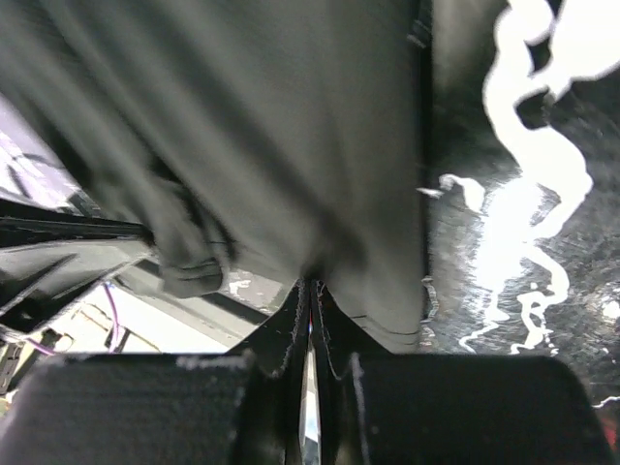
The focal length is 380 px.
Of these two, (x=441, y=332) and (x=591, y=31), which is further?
(x=441, y=332)

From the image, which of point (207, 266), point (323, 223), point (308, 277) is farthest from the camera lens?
point (207, 266)

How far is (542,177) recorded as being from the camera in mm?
86

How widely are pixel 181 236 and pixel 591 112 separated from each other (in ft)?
0.640

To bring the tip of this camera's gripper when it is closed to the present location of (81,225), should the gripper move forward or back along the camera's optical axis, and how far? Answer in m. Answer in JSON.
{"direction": "forward", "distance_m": 0.047}

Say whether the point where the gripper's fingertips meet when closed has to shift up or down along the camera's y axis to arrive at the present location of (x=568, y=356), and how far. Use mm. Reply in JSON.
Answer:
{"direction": "down", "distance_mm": 23}

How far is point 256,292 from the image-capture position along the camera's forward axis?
0.244 meters

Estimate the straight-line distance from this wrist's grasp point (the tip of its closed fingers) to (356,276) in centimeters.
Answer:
2.4

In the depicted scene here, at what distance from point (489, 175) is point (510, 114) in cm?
1.7

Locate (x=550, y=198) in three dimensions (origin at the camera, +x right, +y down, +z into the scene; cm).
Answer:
(5.6, -0.9, 8.9)

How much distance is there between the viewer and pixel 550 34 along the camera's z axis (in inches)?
2.57

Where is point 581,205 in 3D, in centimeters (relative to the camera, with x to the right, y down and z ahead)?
(6.2, -0.7, 8.7)

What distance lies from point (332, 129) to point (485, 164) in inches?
1.62

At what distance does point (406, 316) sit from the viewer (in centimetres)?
16.7

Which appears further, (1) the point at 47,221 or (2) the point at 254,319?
(2) the point at 254,319

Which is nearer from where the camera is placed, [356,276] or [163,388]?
[163,388]

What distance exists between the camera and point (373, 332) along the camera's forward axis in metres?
0.200

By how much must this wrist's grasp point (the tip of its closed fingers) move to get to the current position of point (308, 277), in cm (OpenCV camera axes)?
(-0.1, 0.1, 3.8)

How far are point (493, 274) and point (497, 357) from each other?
9.6cm

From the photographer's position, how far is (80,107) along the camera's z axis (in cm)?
17.3

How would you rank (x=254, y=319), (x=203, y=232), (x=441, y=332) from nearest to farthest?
(x=441, y=332) < (x=203, y=232) < (x=254, y=319)

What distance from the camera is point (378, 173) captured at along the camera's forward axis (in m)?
0.111

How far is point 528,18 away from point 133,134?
15.9cm

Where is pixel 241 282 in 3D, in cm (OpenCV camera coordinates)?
(-4.6, 2.9, 24.5)

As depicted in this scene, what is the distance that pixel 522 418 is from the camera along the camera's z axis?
1.18 inches

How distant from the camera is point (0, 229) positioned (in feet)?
0.579

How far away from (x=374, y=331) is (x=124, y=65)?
16.2cm
